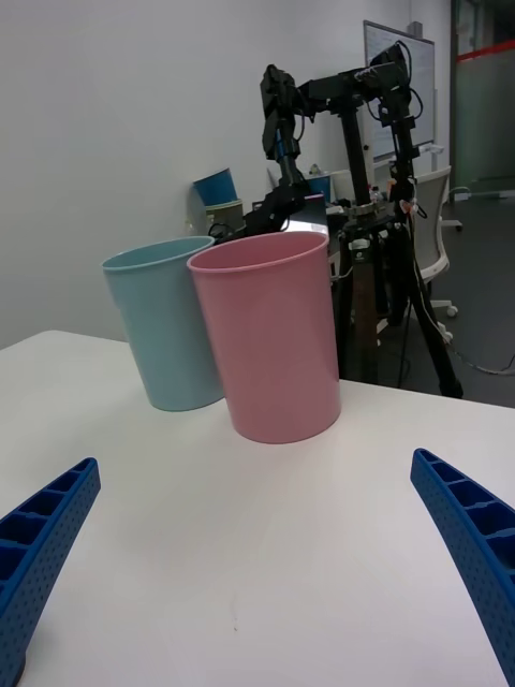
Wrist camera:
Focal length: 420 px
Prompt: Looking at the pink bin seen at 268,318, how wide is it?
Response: 0.140 m.

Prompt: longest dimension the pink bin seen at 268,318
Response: 0.266 m.

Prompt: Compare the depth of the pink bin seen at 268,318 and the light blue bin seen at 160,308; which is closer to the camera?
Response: The pink bin.

